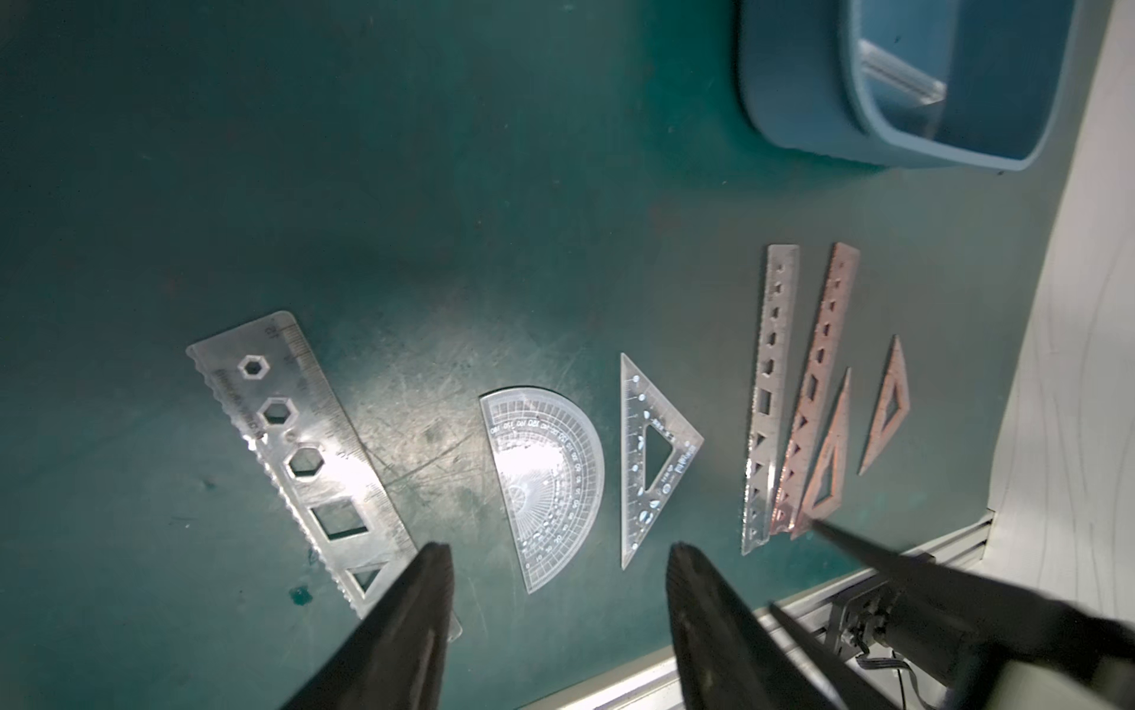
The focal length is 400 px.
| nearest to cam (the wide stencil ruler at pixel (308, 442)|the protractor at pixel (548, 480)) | wide stencil ruler |
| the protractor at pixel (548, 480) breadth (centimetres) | 5.6 |
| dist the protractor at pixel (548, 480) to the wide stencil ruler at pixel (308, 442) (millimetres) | 106 |
